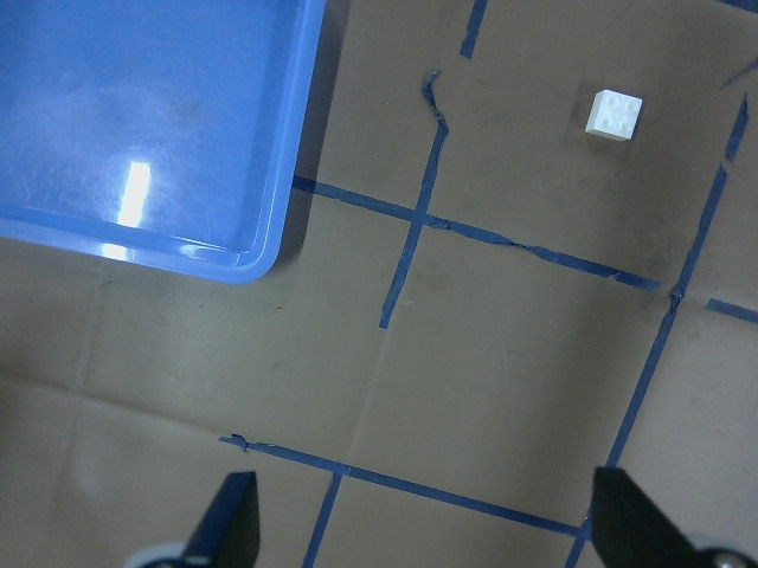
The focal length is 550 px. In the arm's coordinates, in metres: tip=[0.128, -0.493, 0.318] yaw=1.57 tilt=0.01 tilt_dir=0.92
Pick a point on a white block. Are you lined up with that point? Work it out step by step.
White block: at (614, 113)
Going straight down, the gripper lands at: (394, 314)
Offset right in the image: about 0.176 m
Offset up in the image: about 0.163 m
Image right, in the arm's axes = (cos(yaw), sin(yaw)) = (cos(1.57), sin(1.57)) = (0.001, 1.000)
Image up, in the arm's axes = (-sin(yaw), cos(yaw)) = (-1.000, 0.001)
Move = offset right * image right + offset up * image up = 0.176 * (0.001, 1.000) + 0.163 * (-1.000, 0.001) = (-0.163, 0.176) m
Target = tip + move = (0.128, -0.493) + (-0.163, 0.176) = (-0.035, -0.317) m
Length of the move = sqrt((-0.163)^2 + 0.176^2) = 0.240 m
Lined up (within 0.02 m)? 0.240 >= 0.02, so no
